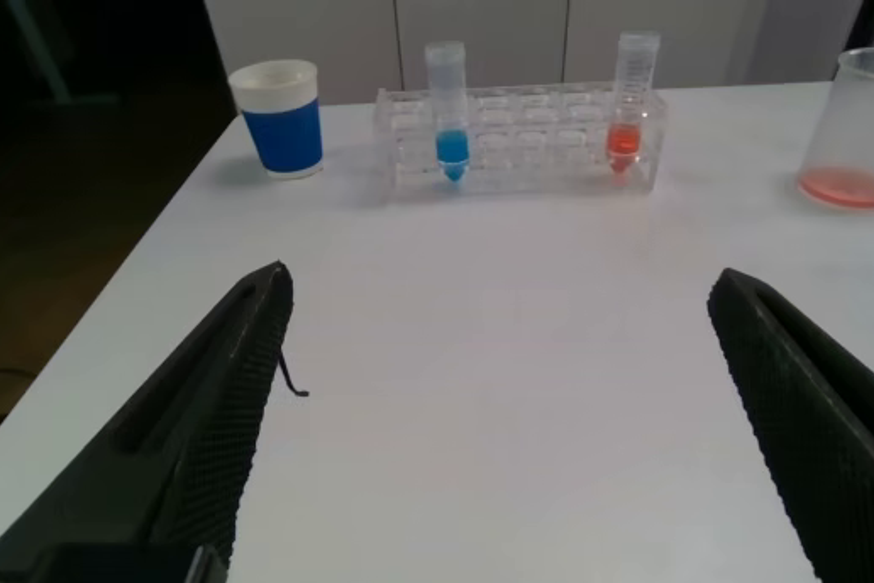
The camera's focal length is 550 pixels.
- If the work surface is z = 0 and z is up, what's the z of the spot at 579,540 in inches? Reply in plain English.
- Its height is 0.0 inches.
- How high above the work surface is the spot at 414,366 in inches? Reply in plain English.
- Its height is 0.0 inches.
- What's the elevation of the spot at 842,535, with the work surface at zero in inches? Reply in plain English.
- Its height is 6.8 inches.
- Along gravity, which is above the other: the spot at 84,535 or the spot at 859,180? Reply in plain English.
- It's the spot at 84,535.
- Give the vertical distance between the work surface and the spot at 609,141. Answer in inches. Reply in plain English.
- It's 1.7 inches up.
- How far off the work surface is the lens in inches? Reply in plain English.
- The camera is at 9.8 inches.
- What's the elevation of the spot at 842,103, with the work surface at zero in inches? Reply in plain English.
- Its height is 3.1 inches.
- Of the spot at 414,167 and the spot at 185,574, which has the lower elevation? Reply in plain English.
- The spot at 414,167 is lower.
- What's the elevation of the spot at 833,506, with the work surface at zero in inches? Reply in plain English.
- It's 6.8 inches up.
